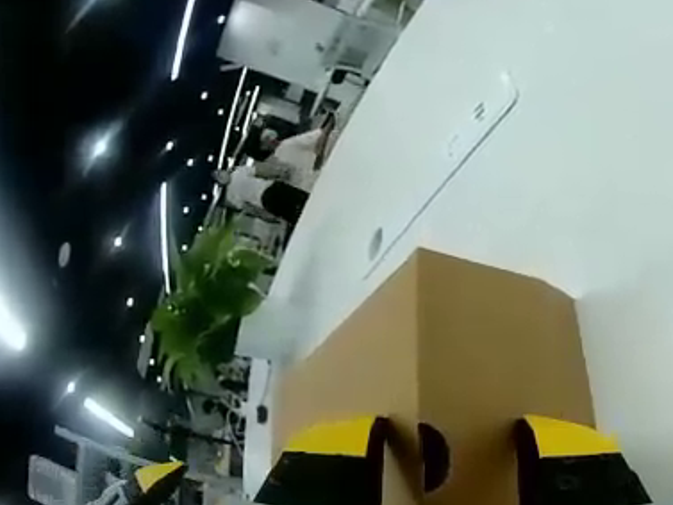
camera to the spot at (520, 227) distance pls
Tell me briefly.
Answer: Measured from the camera, the spot at (520, 227) is 21.3 centimetres away.
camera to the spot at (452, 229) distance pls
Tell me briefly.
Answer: Measured from the camera, the spot at (452, 229) is 29.5 centimetres away.
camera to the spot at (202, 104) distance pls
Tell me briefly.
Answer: Measured from the camera, the spot at (202, 104) is 539.6 centimetres away.
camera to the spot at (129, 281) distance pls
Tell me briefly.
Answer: Measured from the camera, the spot at (129, 281) is 523.2 centimetres away.
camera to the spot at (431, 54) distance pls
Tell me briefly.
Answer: Measured from the camera, the spot at (431, 54) is 49.8 centimetres away.
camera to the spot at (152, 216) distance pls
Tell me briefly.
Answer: Measured from the camera, the spot at (152, 216) is 540.9 centimetres away.
